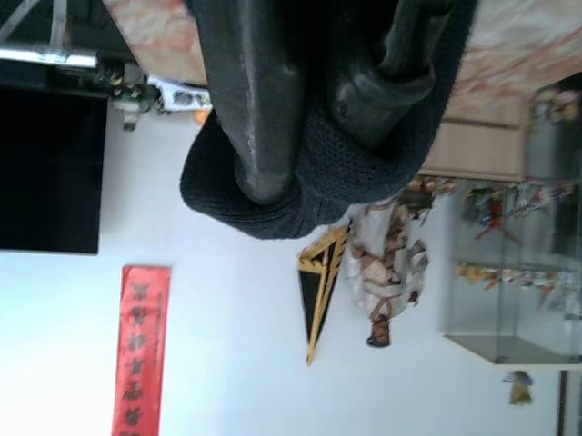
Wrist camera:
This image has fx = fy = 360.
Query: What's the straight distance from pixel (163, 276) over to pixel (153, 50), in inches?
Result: Best guess: 40.8 inches.
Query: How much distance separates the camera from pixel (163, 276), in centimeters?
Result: Around 154.4 centimeters.
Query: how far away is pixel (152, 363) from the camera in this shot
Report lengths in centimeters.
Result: Around 154.8 centimeters.
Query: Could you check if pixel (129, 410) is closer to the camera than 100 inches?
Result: yes
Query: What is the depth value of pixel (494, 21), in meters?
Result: Roughly 0.541 meters.
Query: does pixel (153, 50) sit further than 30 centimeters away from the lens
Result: yes
